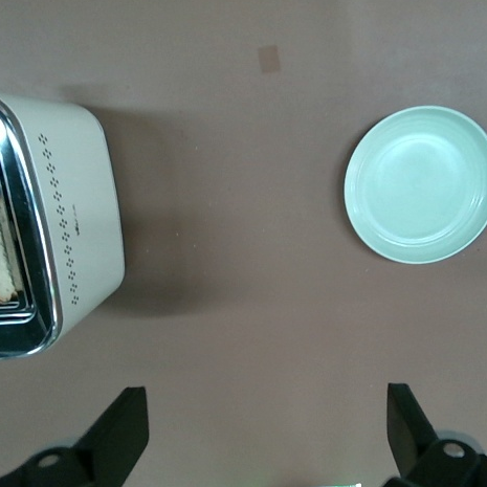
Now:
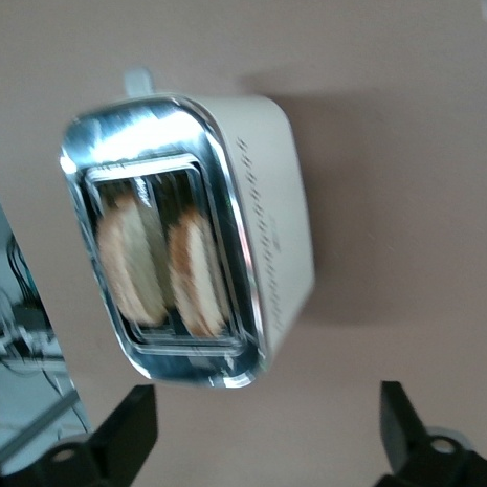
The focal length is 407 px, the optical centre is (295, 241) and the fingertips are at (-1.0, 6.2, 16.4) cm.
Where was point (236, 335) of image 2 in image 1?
[28, 307]
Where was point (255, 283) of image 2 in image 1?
[48, 258]
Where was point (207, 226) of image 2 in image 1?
[3, 206]
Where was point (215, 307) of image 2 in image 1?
[5, 277]
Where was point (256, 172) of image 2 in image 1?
[55, 163]
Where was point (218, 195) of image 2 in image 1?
[14, 178]
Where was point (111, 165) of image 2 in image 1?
out of view
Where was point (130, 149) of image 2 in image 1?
out of view
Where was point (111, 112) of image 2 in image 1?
out of view
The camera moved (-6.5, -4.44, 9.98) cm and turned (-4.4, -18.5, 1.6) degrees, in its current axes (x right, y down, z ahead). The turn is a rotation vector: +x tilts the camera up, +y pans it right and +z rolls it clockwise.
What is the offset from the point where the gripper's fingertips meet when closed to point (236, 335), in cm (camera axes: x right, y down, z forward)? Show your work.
Same point in image 1: (28, 307)
Lens distortion: small
With the camera's turn undone = (28, 307) rotated by (4.4, 18.5, -1.6) degrees = (190, 273)
Disparity in y = 273 - 335 = -62 px
Pixels from centre = 273 - 241 = 32 px
Depth = (focal length * move down - pixels from centre * move ahead) / disparity = (407 * (-4.44) - 32 * 9.98) / (-62) = (-1807.08 - 319.36) / (-62) = -2126.44 / (-62) = 34.3 cm
Right of the camera = (x - centre x) * depth / focal length = (236 - 295) * 34.3 / 407 = -5.0 cm
Down from the camera = (y - centre y) * depth / focal length = (335 - 241) * 34.3 / 407 = 7.9 cm
From the fingertips = (right, down, depth) - fingertips = (-5.0, 7.9, 34.3) - (-1.0, 6.2, 16.4) = (-4.0, 1.7, 17.9) cm
Is that point where the fingertips would close? no
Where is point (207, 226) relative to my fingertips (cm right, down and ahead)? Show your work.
Same point in image 1: (3, 206)
Lens distortion: too large to triangulate
Estimated depth ~ 30.7 cm
Right of the camera = (x - centre x) * depth / focal length = (207 - 295) * 30.7 / 407 = -6.6 cm
Down from the camera = (y - centre y) * depth / focal length = (226 - 241) * 30.7 / 407 = -1.1 cm
From the fingertips = (right, down, depth) - fingertips = (-6.6, -1.1, 30.7) - (-1.0, 6.2, 16.4) = (-5.6, -7.3, 14.3) cm
Is that point where the fingertips would close? no
